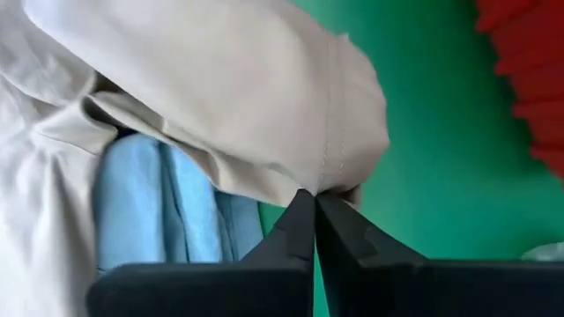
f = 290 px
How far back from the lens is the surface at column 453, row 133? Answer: around 22.6 cm
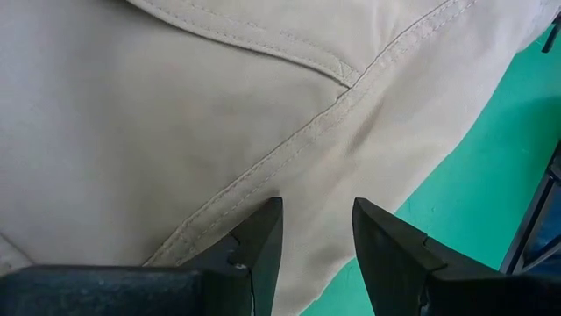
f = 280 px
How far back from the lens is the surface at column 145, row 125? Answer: around 10.1 cm
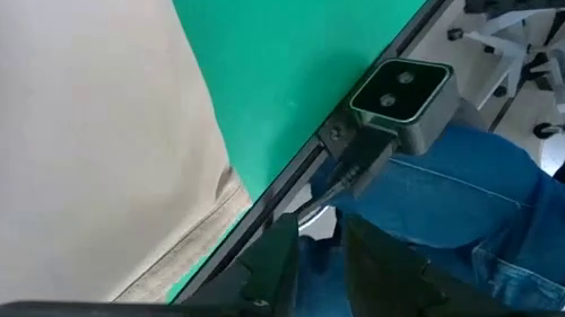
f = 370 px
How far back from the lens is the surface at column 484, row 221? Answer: around 58.7 cm
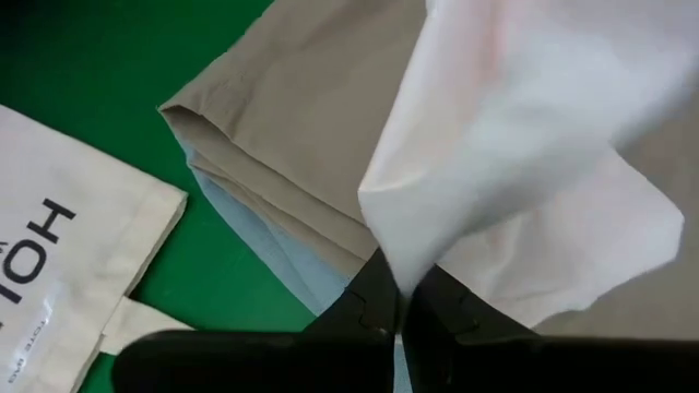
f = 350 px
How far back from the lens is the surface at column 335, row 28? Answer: around 18.4 cm
